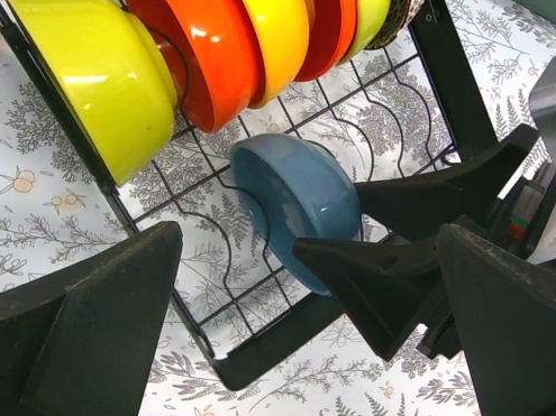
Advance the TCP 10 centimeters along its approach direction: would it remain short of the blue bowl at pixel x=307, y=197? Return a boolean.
False
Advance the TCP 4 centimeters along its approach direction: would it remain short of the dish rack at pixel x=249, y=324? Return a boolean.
True
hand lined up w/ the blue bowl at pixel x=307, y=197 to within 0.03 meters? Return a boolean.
False
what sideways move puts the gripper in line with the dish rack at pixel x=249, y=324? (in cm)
I'd say 5.0 centimeters left.
